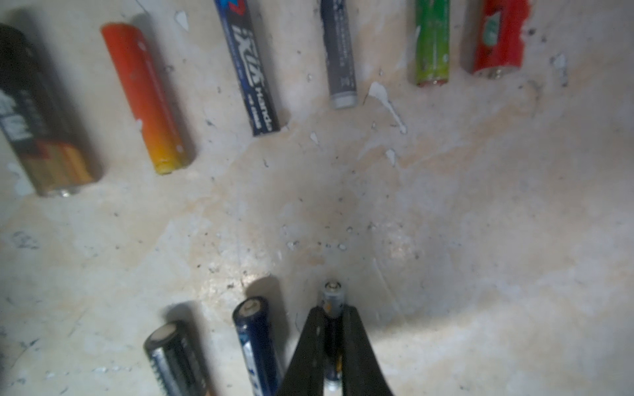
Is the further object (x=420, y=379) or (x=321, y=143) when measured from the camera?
(x=420, y=379)

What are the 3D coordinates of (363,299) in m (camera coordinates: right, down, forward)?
(0.017, 0.042, 0.096)

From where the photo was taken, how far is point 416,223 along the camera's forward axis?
9.0 centimetres

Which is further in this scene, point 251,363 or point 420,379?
point 420,379

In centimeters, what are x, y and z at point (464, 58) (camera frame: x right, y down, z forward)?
(5.0, -4.5, 7.8)

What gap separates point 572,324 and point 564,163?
0.07m

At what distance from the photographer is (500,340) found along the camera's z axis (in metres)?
0.10

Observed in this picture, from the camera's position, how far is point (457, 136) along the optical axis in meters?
0.08

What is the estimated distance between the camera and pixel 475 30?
7.6 cm

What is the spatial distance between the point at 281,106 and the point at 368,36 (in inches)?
1.45

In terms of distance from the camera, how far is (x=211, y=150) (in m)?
0.08

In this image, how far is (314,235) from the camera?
0.294 feet

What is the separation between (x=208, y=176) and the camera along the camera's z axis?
84mm

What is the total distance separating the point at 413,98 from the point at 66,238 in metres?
0.14

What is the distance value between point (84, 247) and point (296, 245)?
8.4 cm

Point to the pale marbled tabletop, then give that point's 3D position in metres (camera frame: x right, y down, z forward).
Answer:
(446,223), at (0.050, 0.011, 0.090)

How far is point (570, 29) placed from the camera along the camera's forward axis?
0.08 metres
